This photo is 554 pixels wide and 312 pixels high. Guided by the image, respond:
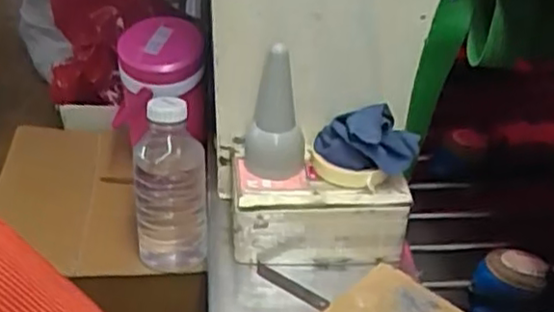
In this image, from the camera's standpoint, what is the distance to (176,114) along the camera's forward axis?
82.3 cm

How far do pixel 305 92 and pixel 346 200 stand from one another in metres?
0.15

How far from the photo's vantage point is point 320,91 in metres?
0.85

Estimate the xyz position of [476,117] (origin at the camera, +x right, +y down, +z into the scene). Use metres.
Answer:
(0.322, -0.063, 1.154)

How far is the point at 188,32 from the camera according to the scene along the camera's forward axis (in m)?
0.99

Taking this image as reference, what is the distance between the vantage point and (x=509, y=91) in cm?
110.1

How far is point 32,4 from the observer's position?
2.49 m

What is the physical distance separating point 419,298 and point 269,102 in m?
0.27

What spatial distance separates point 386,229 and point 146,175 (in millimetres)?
296

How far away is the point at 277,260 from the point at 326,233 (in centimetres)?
6.6

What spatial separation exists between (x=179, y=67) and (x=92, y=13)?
0.29m

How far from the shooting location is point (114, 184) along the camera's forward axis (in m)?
1.06

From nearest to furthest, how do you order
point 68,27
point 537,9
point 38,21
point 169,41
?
point 537,9, point 169,41, point 68,27, point 38,21

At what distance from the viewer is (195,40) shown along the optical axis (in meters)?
0.98

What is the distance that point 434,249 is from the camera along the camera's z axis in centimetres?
91.4

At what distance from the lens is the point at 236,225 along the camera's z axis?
0.76 metres

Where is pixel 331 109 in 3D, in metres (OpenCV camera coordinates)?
(0.069, -0.059, 0.881)

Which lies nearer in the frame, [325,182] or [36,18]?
[325,182]

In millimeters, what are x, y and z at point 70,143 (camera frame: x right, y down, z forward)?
(-340, -22, 1103)

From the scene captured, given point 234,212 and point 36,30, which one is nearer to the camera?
point 234,212

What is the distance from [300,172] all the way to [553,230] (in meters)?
0.39

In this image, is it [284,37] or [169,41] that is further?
[169,41]

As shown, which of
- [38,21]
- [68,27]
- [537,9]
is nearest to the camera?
[537,9]
